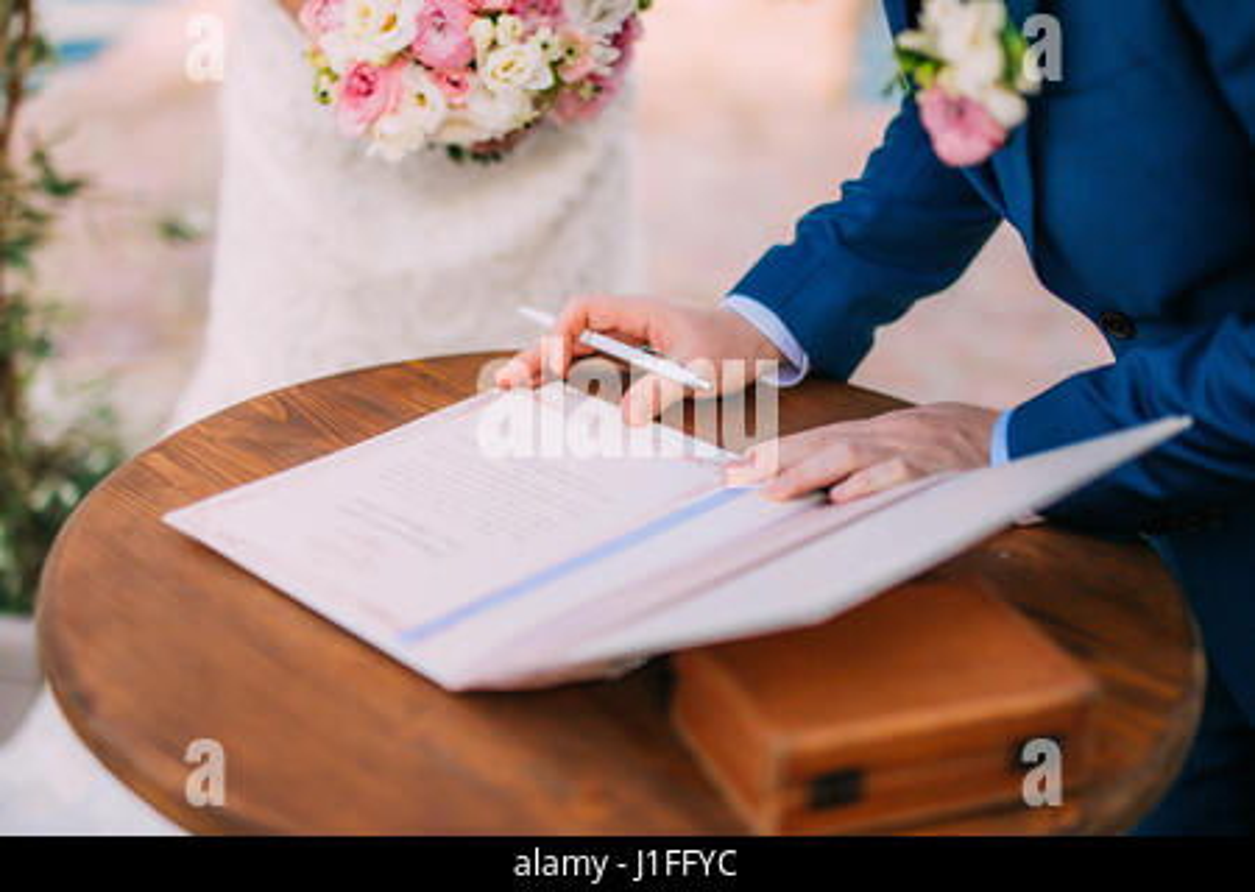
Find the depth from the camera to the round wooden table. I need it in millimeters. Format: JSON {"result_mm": 850}
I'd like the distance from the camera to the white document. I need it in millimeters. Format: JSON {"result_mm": 953}
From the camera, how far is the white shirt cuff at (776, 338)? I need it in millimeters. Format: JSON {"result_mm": 1206}
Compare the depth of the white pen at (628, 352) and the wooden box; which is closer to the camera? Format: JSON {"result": "wooden box"}
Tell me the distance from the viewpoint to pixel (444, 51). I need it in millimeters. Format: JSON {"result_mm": 1251}
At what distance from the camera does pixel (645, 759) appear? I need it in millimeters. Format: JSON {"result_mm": 851}
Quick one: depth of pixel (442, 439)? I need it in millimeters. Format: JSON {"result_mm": 1077}
